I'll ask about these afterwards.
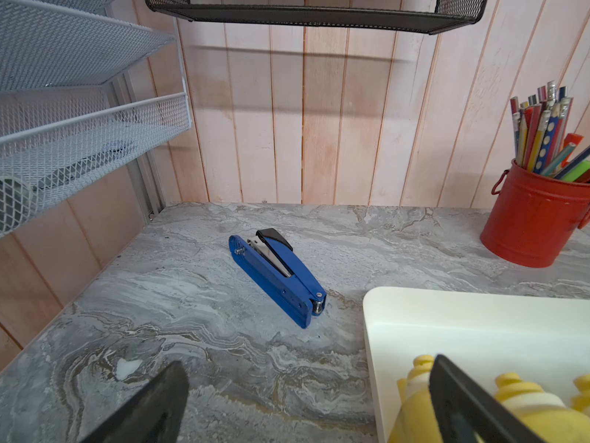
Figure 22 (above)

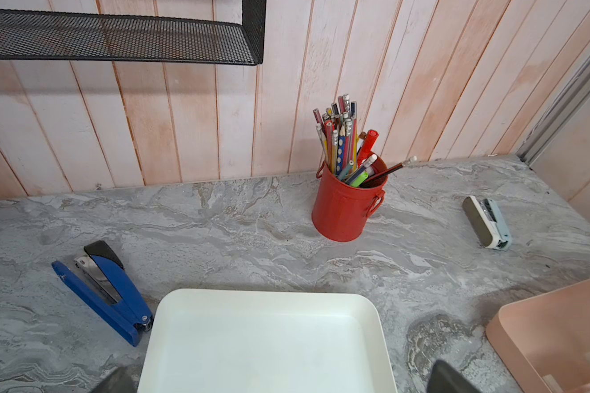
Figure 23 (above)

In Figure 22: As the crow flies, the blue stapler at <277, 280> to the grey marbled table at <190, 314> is 3.8 inches.
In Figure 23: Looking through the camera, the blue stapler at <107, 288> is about 14.6 inches away.
